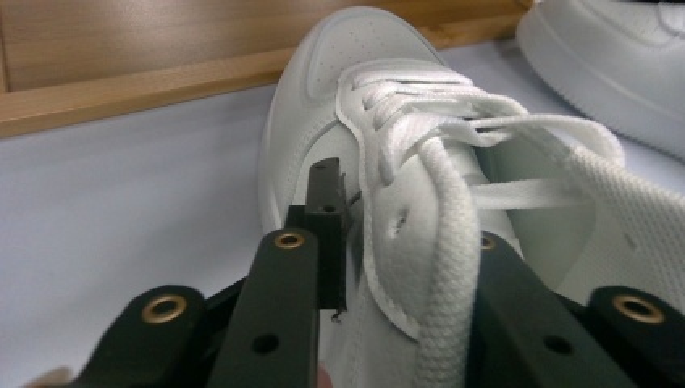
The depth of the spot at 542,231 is 99 mm.
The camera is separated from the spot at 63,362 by 121 mm.
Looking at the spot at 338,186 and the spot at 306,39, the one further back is the spot at 306,39.
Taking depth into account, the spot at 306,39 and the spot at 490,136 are 117 mm apart.
